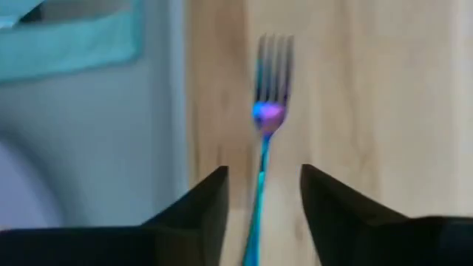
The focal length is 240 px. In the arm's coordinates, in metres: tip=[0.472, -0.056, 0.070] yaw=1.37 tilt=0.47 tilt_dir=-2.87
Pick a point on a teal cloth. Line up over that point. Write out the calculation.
Teal cloth: at (45, 49)
Going straight down, the gripper lands at: (276, 163)
Error right in the picture ≈ -0.199 m
Error up in the picture ≈ 0.096 m
Picture right, in the arm's axes = (cos(yaw), sin(yaw)) = (cos(1.37), sin(1.37)) = (0.199, 0.980)
Picture up, in the arm's axes = (-sin(yaw), cos(yaw)) = (-0.980, 0.199)
Move = error right * picture right + error up * picture up = -0.199 * (0.199, 0.980) + 0.096 * (-0.980, 0.199) = (-0.134, -0.176) m
Goal = tip + move = (0.472, -0.056) + (-0.134, -0.176) = (0.338, -0.232) m
Length of the move = sqrt((-0.134)^2 + (-0.176)^2) = 0.221 m
Lined up before the move (within 0.02 m)? 0.221 >= 0.02, so no
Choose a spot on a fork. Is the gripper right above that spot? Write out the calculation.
Fork: at (275, 46)
Going straight down, the gripper lands at: (276, 163)
Error right in the picture ≈ -0.001 m
Error up in the picture ≈ 0.086 m
Picture right, in the arm's axes = (cos(yaw), sin(yaw)) = (cos(1.37), sin(1.37)) = (0.199, 0.980)
Picture up, in the arm's axes = (-sin(yaw), cos(yaw)) = (-0.980, 0.199)
Move = error right * picture right + error up * picture up = -0.001 * (0.199, 0.980) + 0.086 * (-0.980, 0.199) = (-0.084, 0.016) m
Goal = tip + move = (0.472, -0.056) + (-0.084, 0.016) = (0.388, -0.040) m
Length of the move = sqrt((-0.084)^2 + 0.016^2) = 0.086 m
Lined up (within 0.02 m)? 0.086 >= 0.02, so no
